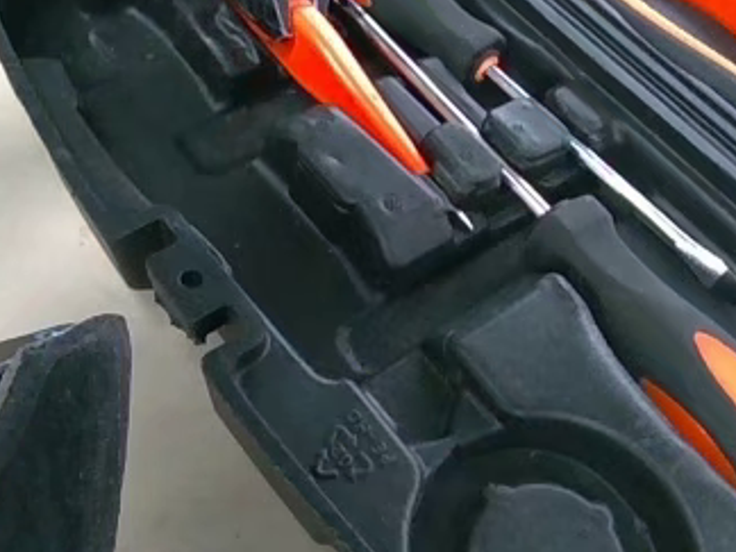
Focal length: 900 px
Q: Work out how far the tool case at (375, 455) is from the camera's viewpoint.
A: 182 millimetres.
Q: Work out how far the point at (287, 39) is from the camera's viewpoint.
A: 231 millimetres.
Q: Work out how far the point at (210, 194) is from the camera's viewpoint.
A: 219 millimetres.
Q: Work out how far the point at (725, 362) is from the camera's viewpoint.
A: 202 millimetres.
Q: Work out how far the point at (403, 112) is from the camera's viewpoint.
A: 235 millimetres.
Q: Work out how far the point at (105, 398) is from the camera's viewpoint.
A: 93 millimetres.
